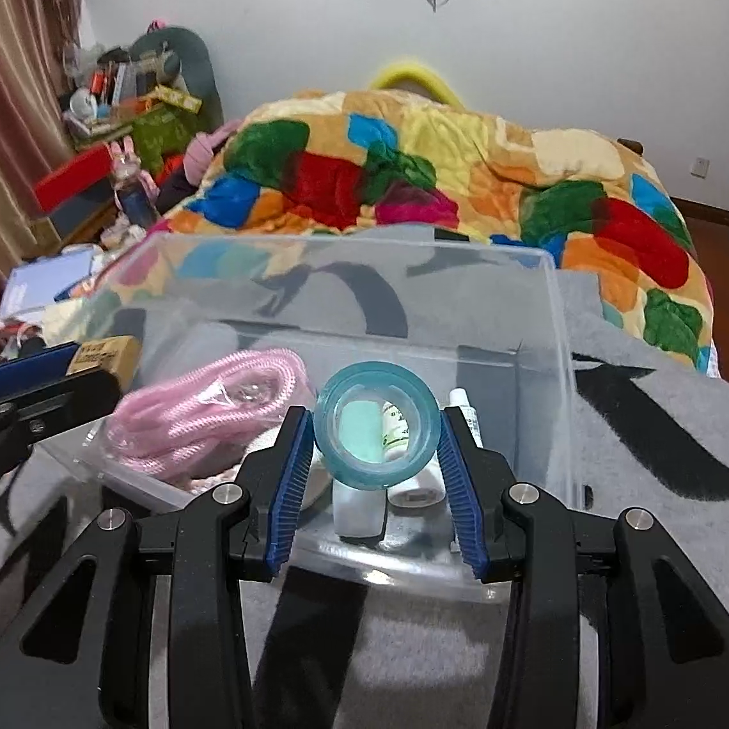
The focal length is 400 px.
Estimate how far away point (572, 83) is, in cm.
116.3
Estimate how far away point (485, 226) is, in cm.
60.1
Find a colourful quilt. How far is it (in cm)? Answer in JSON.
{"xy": [362, 158], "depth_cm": 63.1}
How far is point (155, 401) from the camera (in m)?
0.176
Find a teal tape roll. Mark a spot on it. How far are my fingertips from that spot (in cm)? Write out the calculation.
Where the fingertips would meet: at (372, 431), depth ≈ 12.9 cm
Teal tape roll: at (362, 381), depth ≈ 11.9 cm
Forward = object depth − fingertip depth = 11.9 − 12.9 = -1.0 cm
Right of the fingertips ≈ -0.3 cm
Down from the fingertips ≈ -1.9 cm
Distance = √(forward² + right² + down²) = √((-1.0)² + (-0.3)² + (-1.9)²) = 2.2 cm
